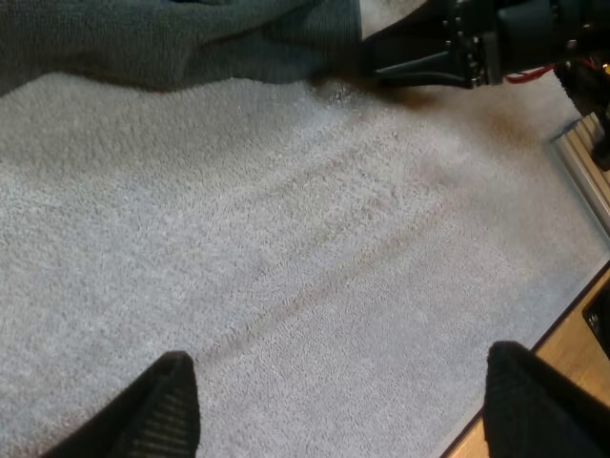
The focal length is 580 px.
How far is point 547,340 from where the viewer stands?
18.12 inches

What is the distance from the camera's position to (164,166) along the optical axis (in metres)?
0.338

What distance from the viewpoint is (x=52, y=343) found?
0.280 meters

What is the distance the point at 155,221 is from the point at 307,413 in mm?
139

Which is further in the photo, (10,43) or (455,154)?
(455,154)

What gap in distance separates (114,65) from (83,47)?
0.020 meters

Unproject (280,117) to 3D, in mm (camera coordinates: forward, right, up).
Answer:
(393, -25, 82)

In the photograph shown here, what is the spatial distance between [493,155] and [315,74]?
0.576ft

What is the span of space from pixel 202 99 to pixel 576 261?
34.6cm

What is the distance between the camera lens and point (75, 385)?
279 mm

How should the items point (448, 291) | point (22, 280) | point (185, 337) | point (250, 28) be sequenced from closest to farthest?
point (22, 280)
point (185, 337)
point (250, 28)
point (448, 291)

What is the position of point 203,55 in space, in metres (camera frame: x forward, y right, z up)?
(0.358, -0.070, 0.113)

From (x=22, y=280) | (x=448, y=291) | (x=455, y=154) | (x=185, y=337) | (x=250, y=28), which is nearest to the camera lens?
(x=22, y=280)

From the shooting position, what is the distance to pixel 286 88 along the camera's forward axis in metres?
0.404

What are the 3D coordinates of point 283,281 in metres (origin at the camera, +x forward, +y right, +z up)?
(0.354, -0.021, -0.026)

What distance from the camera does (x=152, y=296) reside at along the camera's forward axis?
311 millimetres

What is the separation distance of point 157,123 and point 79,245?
8.9 cm

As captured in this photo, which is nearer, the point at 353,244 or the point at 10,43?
the point at 10,43

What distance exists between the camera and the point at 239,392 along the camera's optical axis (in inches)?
12.55

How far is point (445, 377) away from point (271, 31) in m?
0.261

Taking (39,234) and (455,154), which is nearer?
(39,234)

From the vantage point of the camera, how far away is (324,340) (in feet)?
1.168

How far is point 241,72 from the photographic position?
0.385 m
